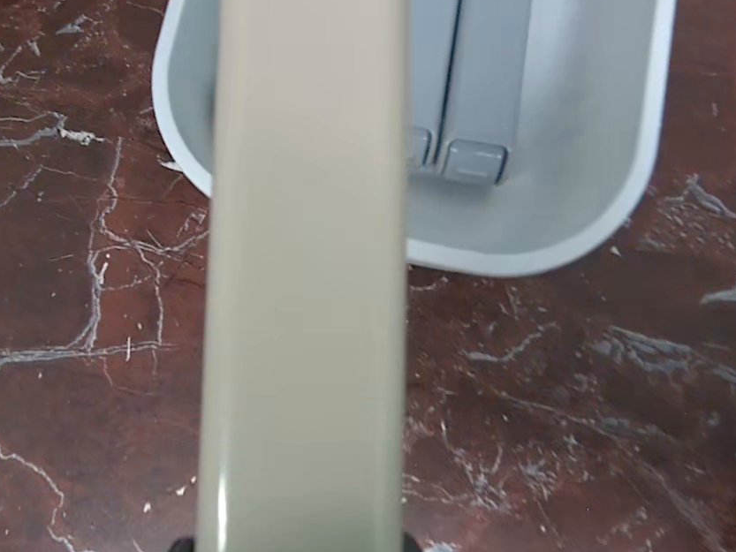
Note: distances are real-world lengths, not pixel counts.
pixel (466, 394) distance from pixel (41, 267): 195 mm.
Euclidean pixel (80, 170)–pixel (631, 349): 248 mm.
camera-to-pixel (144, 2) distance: 279 mm.
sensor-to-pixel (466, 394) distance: 249 mm.
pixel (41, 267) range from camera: 258 mm.
